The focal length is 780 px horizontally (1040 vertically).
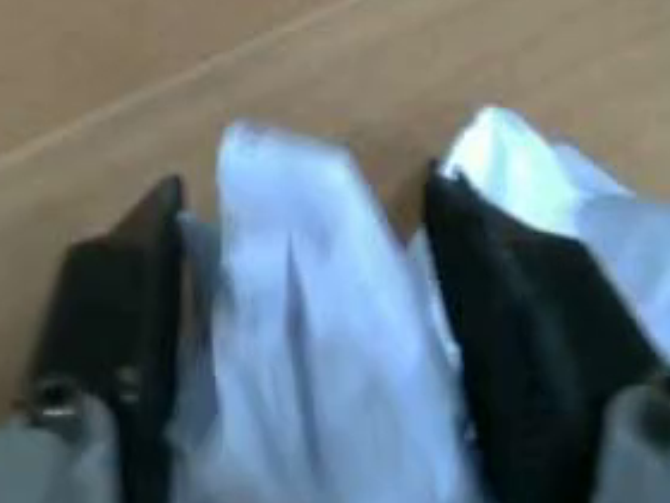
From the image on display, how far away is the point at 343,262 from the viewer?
0.13 meters

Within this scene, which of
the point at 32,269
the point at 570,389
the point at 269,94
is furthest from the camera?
the point at 269,94

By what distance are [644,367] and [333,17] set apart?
0.14 meters

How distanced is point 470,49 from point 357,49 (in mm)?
34

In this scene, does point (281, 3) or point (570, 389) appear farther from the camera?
point (281, 3)

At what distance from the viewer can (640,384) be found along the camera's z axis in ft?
0.32

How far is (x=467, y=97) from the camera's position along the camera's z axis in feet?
0.72

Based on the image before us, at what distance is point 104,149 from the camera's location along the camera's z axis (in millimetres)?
180

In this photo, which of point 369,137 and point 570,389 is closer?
point 570,389

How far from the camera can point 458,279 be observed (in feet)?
0.44

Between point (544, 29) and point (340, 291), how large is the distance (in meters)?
0.14

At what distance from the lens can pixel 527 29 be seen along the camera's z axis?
23.6 centimetres

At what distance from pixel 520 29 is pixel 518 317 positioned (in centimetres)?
13.7

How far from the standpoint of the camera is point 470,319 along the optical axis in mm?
128

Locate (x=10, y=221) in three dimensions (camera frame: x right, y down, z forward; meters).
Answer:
(-0.072, -0.005, 0.165)

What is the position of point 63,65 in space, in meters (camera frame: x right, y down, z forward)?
(-0.068, -0.035, 0.187)

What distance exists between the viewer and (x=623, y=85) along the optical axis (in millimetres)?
237

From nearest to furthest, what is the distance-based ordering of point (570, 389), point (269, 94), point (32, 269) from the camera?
point (570, 389) < point (32, 269) < point (269, 94)

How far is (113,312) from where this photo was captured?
0.10 metres

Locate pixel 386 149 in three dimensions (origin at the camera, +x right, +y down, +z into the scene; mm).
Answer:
(13, -20, 202)

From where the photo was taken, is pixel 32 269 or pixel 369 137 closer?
pixel 32 269

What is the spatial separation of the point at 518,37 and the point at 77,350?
0.558 feet

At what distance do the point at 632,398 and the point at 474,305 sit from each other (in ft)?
0.11
